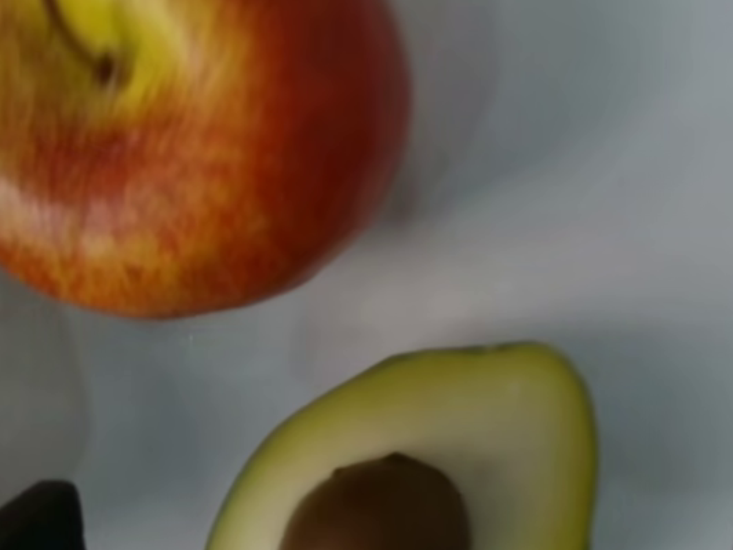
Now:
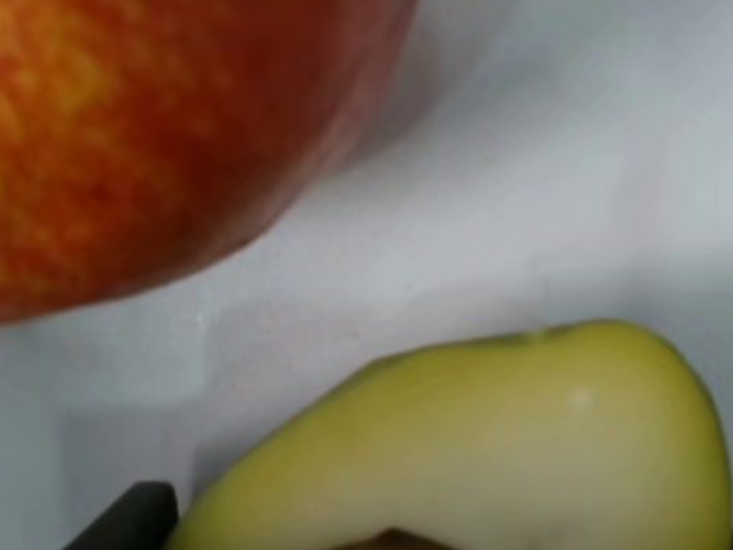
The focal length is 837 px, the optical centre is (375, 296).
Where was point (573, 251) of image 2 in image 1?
[500, 294]
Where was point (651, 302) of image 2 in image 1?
[549, 331]
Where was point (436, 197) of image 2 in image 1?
[411, 255]
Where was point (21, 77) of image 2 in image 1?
[224, 211]
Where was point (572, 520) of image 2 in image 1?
[479, 456]
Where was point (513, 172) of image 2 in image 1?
[461, 241]
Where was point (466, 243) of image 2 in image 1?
[429, 285]
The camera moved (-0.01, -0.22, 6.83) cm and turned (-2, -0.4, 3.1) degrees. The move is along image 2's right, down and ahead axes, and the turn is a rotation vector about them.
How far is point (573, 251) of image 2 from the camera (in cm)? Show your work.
In image 1: (500, 294)
Lens distortion: small
Corrected for the turn = (500, 294) rotated by (2, 0.4, -3.1) degrees = (505, 258)
Disparity in x = 505 − 573 = -68 px
Pixels from centre = 505 − 375 = 130 px
Depth = (focal length × move right − pixels from centre × move ahead) ÷ disparity = (837 × (-0.01) − 130 × 6.83) ÷ (-68) = (-8.37 − 887.9) ÷ (-68) = -896.27 ÷ (-68) = 13.2 cm
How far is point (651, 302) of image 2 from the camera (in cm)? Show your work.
In image 1: (549, 331)
Lens distortion: small
Corrected for the turn = (549, 331) rotated by (2, 0.4, -3.1) degrees = (556, 292)
Disparity in x = 556 − 651 = -95 px
Pixels from centre = 556 − 375 = 181 px
Depth = (focal length × move right − pixels from centre × move ahead) ÷ disparity = (837 × (-0.01) − 181 × 6.83) ÷ (-95) = (-8.37 − 1236.23) ÷ (-95) = -1244.6 ÷ (-95) = 13.1 cm
